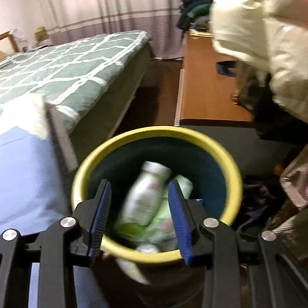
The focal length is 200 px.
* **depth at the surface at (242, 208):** 65.7 cm
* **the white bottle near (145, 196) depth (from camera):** 35.2 cm
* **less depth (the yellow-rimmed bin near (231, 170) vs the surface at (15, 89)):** the yellow-rimmed bin near (231, 170)
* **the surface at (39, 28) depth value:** 250.2 cm
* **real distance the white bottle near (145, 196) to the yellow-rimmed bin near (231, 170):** 16.0 cm
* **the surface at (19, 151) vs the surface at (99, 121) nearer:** the surface at (19, 151)
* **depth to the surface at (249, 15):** 20.6 cm
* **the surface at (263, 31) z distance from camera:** 20.7 cm
